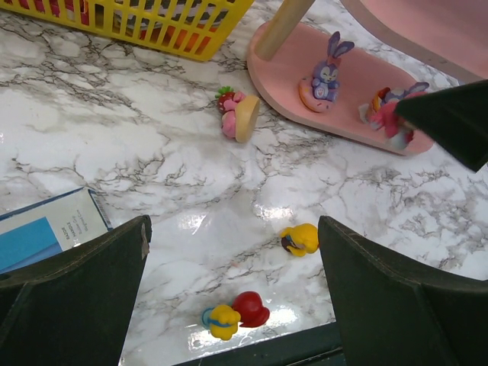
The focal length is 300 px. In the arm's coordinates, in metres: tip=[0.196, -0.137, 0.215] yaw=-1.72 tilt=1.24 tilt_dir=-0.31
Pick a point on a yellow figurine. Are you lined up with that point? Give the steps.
Yellow figurine: at (299, 239)
Going straight down, the gripper lands at: (162, 259)
Offset right in the picture ≈ 0.148 m
Offset up in the picture ≈ 0.025 m
Picture right, in the arm's axes = (cos(yaw), sin(yaw)) = (cos(-1.72), sin(-1.72)) = (-0.149, -0.989)
Picture up, in the arm's axes = (-sin(yaw), cos(yaw)) = (0.989, -0.149)
Move = offset right × picture right + offset up × picture up = 0.148 × (-0.149, -0.989) + 0.025 × (0.989, -0.149) = (0.003, -0.150) m
New position = tip + move = (0.196, -0.137) + (0.003, -0.150) = (0.199, -0.287) m
Length of the move = √(0.003² + (-0.150)²) = 0.150 m
Lined up (within 0.02 m)? 0.150 ≥ 0.02, so no
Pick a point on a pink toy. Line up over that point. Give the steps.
Pink toy: at (239, 107)
Going straight down, the gripper lands at: (162, 259)
Offset right in the picture ≈ 0.068 m
Offset up in the picture ≈ 0.181 m
Picture right, in the arm's axes = (cos(yaw), sin(yaw)) = (cos(-1.72), sin(-1.72)) = (-0.149, -0.989)
Picture up, in the arm's axes = (-sin(yaw), cos(yaw)) = (0.989, -0.149)
Move = offset right × picture right + offset up × picture up = 0.068 × (-0.149, -0.989) + 0.181 × (0.989, -0.149) = (0.169, -0.094) m
New position = tip + move = (0.196, -0.137) + (0.169, -0.094) = (0.365, -0.231) m
Length of the move = √(0.169² + (-0.094)²) = 0.193 m
Lined up to begin with (within 0.02 m)? 0.193 ≥ 0.02, so no
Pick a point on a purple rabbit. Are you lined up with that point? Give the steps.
Purple rabbit: at (325, 85)
Going straight down, the gripper lands at: (162, 259)
Offset right in the picture ≈ 0.196 m
Offset up in the picture ≈ 0.245 m
Picture right, in the arm's axes = (cos(yaw), sin(yaw)) = (cos(-1.72), sin(-1.72)) = (-0.149, -0.989)
Picture up, in the arm's axes = (-sin(yaw), cos(yaw)) = (0.989, -0.149)
Move = offset right × picture right + offset up × picture up = 0.196 × (-0.149, -0.989) + 0.245 × (0.989, -0.149) = (0.213, -0.230) m
New position = tip + move = (0.196, -0.137) + (0.213, -0.230) = (0.409, -0.367) m
Length of the move = √(0.213² + (-0.230)²) = 0.313 m
Lined up (within 0.02 m)? 0.313 ≥ 0.02, so no
